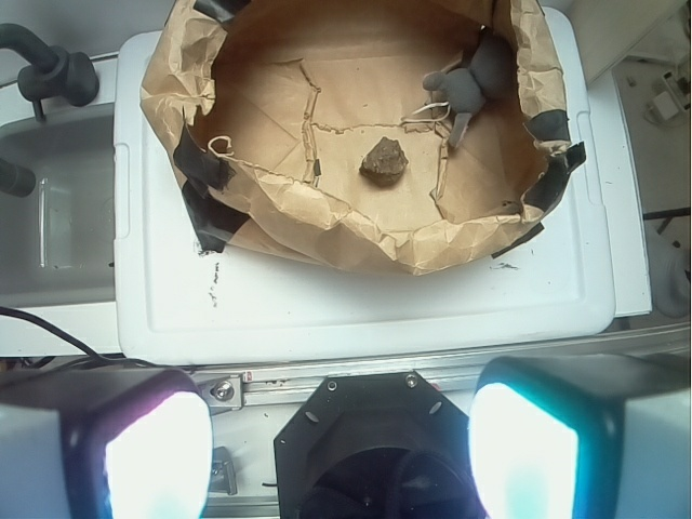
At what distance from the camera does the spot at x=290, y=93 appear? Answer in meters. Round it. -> 0.30 meters
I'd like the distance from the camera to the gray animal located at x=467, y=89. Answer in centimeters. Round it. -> 26 centimeters
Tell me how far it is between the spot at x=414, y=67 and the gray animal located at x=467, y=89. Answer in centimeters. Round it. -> 6 centimeters
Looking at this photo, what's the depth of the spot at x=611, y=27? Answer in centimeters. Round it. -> 25 centimeters
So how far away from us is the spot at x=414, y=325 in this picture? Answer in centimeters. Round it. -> 29 centimeters
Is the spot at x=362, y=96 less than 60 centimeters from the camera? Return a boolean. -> true
